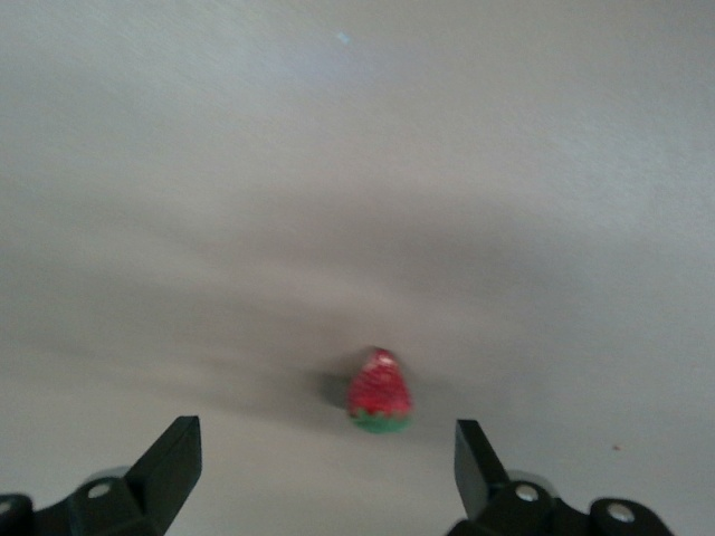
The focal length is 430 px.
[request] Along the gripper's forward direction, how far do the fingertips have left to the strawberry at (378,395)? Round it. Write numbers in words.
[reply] three centimetres
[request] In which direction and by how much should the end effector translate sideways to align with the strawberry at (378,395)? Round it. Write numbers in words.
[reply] right: two centimetres
